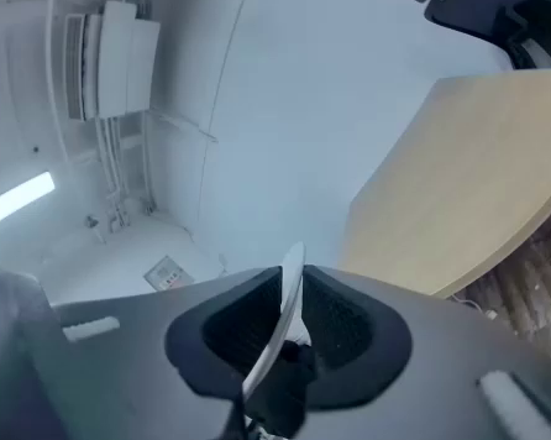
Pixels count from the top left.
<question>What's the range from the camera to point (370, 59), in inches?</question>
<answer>about 29.4 inches</answer>
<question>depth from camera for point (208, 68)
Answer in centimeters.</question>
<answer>about 128.9 centimeters</answer>
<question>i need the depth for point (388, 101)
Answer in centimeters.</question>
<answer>about 84.4 centimeters</answer>
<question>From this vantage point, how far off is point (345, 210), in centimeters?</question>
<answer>about 142.4 centimeters</answer>
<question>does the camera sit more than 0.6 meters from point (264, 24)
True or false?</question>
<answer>true</answer>
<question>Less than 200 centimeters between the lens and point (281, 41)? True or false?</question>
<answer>true</answer>
